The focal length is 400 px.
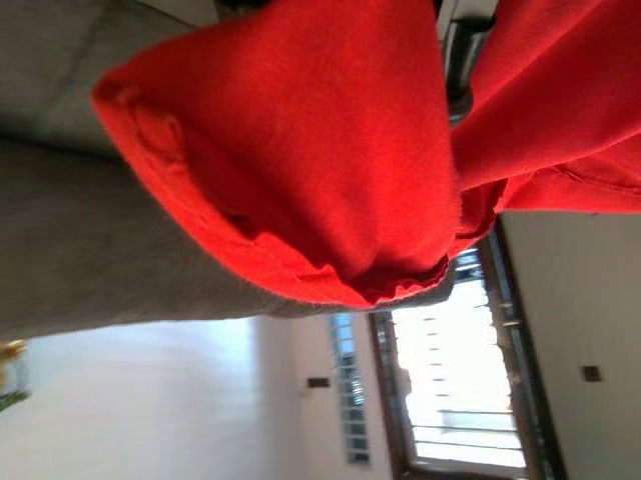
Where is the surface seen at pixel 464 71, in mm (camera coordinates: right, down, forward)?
(28, -33, 80)

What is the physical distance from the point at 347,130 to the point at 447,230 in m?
0.038

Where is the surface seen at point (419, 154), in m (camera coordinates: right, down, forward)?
(0.018, -0.016, 0.077)

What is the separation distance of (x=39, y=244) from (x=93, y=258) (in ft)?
0.186

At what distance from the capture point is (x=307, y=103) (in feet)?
0.229

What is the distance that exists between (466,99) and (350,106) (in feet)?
0.097

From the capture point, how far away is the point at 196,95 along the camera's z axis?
0.080m

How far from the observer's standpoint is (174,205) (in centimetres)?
8.0

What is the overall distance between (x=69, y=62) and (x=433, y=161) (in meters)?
0.510

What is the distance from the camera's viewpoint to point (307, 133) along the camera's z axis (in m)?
0.071

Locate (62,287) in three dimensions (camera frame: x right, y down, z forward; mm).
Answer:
(-296, 58, 441)

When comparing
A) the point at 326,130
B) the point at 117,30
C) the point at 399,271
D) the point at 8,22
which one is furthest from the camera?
the point at 117,30

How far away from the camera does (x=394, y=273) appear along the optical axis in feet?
0.315

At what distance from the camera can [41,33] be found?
41.4 centimetres

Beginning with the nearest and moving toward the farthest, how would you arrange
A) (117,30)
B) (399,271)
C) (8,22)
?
(399,271) → (8,22) → (117,30)

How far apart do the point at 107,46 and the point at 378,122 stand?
51.8 cm

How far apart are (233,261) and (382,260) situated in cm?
3.3

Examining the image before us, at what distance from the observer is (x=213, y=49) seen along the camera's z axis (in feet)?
0.249

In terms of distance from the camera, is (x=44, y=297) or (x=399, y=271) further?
(x=44, y=297)

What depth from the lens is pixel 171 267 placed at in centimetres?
54.0

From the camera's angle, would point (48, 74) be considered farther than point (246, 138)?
Yes

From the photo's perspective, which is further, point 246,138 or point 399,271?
point 399,271

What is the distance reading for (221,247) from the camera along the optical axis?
78 mm
